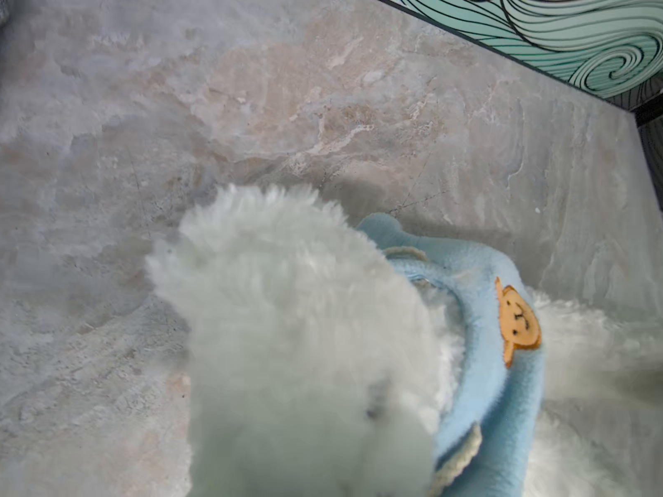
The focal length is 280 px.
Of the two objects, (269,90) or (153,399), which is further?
(269,90)

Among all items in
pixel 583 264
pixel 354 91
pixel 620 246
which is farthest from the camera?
pixel 620 246

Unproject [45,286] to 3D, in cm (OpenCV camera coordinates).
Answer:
(-20.5, 2.6, 19.9)

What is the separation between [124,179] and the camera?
234 millimetres

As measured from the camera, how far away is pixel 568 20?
1.518ft

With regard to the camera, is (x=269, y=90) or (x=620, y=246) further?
(x=620, y=246)

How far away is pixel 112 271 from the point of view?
0.214m

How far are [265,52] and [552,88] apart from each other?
496 millimetres

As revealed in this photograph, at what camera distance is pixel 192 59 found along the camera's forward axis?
0.925 feet

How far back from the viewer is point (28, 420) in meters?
0.178

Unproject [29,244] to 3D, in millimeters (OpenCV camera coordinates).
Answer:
(-220, -2, 202)

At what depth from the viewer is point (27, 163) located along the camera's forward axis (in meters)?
0.215

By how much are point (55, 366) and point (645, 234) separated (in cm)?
78.0

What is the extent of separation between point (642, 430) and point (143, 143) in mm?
651

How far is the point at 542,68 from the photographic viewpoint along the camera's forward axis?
1.738 ft

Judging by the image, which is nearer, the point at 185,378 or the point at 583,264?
the point at 185,378

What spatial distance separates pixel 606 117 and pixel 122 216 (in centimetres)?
77.4

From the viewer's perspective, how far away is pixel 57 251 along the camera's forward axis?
0.206m

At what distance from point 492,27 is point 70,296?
64.4 cm

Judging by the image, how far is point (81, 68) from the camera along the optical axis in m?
0.246

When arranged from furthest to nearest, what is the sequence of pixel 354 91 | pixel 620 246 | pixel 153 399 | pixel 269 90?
pixel 620 246, pixel 354 91, pixel 269 90, pixel 153 399

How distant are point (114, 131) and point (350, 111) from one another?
23.4cm

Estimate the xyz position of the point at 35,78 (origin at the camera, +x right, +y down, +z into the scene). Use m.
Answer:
(-0.244, -0.131, 0.232)
